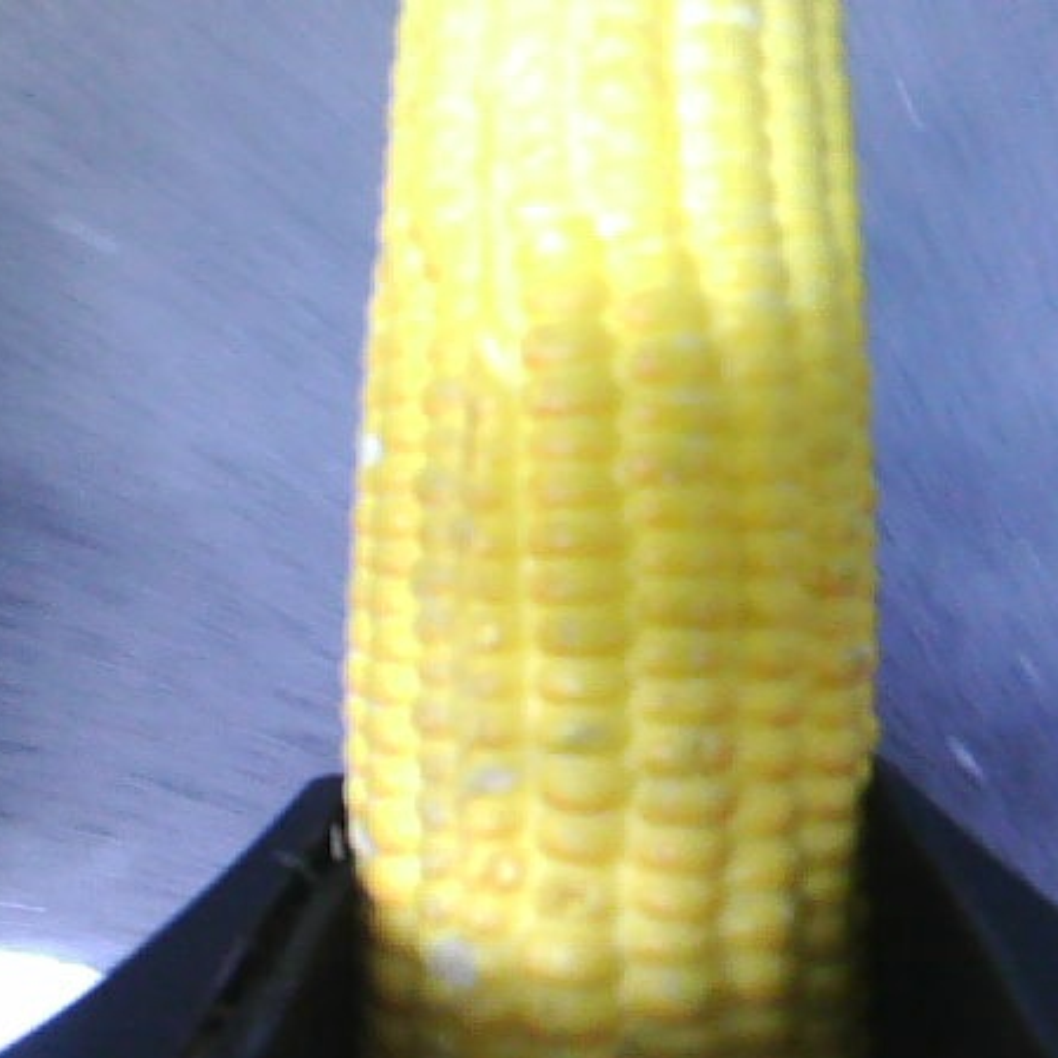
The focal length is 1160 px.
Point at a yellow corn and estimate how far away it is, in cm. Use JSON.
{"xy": [611, 649], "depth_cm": 8.4}
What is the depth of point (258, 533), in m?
0.278
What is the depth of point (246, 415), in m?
0.284
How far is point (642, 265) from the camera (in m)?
0.087
